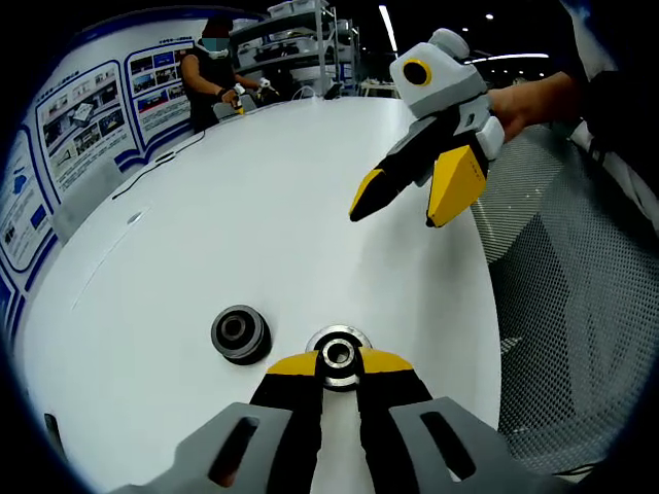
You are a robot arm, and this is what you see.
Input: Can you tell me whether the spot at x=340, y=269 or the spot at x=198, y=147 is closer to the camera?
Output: The spot at x=340, y=269 sits closer.
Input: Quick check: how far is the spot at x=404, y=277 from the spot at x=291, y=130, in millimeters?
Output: They're about 571mm apart.
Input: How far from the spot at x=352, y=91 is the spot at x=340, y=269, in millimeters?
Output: approx 3589mm
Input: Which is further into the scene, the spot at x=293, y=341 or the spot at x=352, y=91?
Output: The spot at x=352, y=91 is further away.
